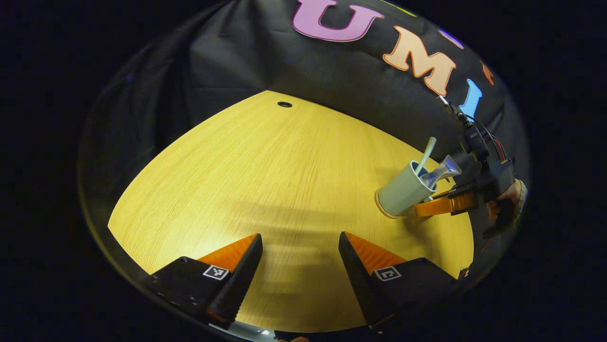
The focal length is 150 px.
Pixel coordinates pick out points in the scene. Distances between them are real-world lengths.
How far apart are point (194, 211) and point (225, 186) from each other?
6.6 cm

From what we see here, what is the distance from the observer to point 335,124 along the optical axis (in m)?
0.481

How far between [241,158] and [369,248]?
0.843 ft

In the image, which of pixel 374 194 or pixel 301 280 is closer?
pixel 301 280

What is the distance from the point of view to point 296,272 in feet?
0.519

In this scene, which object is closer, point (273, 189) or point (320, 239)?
point (320, 239)

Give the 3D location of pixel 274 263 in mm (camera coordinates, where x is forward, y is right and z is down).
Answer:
(160, -36, 129)

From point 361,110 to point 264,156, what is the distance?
1.613 ft

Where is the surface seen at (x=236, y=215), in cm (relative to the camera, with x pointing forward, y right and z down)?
(19.1, -9.2, 6.5)

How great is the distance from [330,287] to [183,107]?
87.0 cm

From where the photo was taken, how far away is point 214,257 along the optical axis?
0.086 m

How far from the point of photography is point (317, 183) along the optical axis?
0.922 ft

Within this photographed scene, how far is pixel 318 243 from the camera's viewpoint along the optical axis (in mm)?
198

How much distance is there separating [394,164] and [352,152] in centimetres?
17.3

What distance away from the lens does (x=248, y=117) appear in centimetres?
37.1

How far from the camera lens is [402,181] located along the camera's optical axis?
0.231m

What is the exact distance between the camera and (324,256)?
0.185 m

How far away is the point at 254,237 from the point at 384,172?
0.377 meters

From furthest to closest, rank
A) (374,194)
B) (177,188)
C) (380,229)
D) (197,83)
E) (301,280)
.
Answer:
(197,83), (374,194), (380,229), (177,188), (301,280)

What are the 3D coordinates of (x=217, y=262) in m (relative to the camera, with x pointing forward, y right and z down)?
(0.080, -0.062, 0.073)

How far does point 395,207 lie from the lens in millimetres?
250

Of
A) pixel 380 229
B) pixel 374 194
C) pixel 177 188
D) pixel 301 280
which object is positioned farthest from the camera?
pixel 374 194

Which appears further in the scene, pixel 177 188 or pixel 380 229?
pixel 380 229
